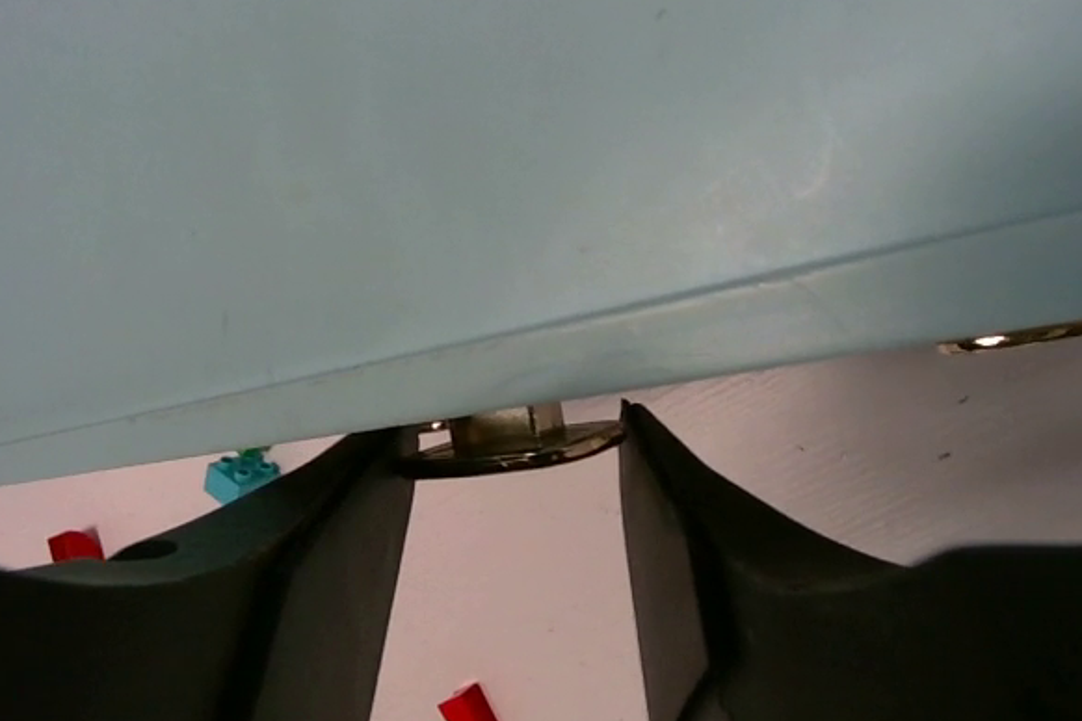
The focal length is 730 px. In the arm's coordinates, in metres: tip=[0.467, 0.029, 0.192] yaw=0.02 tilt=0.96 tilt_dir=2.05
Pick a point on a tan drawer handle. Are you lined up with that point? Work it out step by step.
Tan drawer handle: pixel (512, 435)
Spot straight below the gripper: (518, 420)
Error right in the picture ≈ 0.015 m
Error up in the picture ≈ 0.002 m
Picture right, in the arm's axes = (cos(yaw), sin(yaw)) = (cos(0.02), sin(0.02)) = (1.000, 0.020)
Picture up, in the arm's axes = (-sin(yaw), cos(yaw)) = (-0.020, 1.000)
Move = error right × picture right + error up × picture up = 0.015 × (1.000, 0.020) + 0.002 × (-0.020, 1.000) = (0.015, 0.002) m
Target = tip + move = (0.467, 0.029) + (0.015, 0.002) = (0.482, 0.031) m
Distance to move = √(0.015² + 0.002²) = 0.015 m
Lined up (within 0.02 m)? 0.015 < 0.02, so yes
